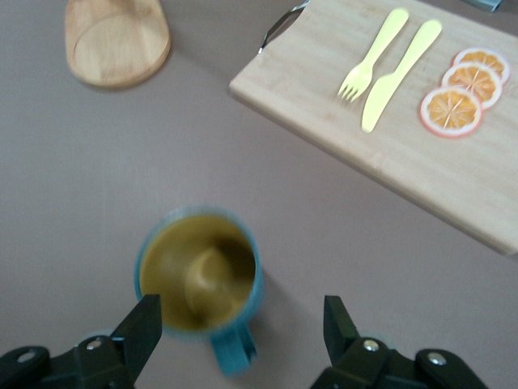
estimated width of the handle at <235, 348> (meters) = 0.029
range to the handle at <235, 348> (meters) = 0.222
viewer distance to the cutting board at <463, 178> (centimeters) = 29.5
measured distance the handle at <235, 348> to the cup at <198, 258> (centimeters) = 7.4
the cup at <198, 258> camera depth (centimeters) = 25.5
